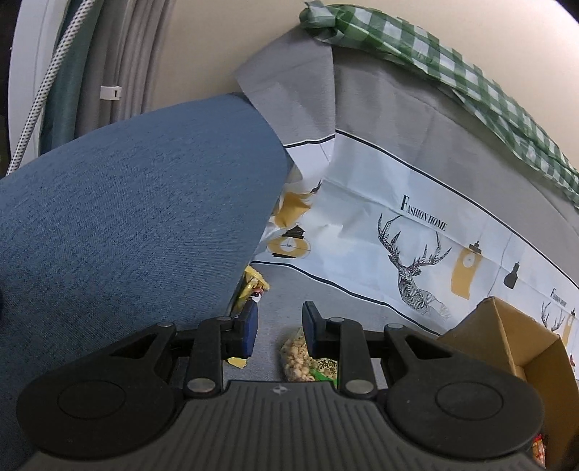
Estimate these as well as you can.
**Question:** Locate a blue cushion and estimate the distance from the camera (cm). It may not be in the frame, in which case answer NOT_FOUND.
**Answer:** x=127, y=217, 12 cm

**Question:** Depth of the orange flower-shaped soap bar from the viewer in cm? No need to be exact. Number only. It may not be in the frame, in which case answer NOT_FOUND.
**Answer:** NOT_FOUND

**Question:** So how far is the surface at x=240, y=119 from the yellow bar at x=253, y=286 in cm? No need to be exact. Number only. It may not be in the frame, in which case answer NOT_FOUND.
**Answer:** 20

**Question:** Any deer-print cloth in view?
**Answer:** yes

